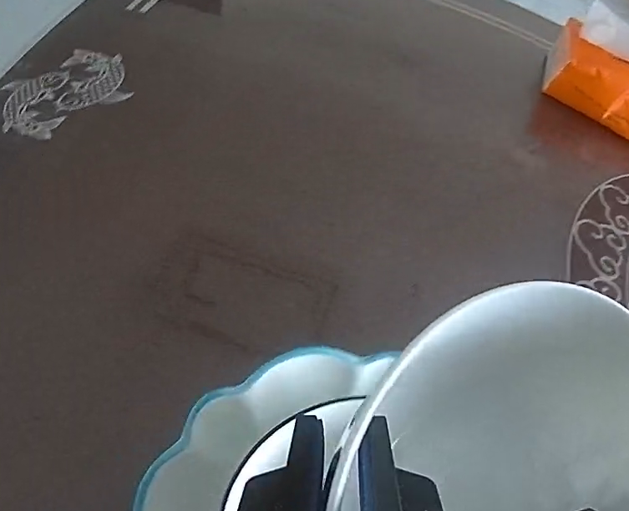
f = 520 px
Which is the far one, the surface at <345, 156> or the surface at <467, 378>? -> surface at <345, 156>
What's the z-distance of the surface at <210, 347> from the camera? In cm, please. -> 26.8
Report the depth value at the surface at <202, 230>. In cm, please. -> 30.4
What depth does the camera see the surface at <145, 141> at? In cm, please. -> 33.4
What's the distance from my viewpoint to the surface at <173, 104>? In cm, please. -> 35.5
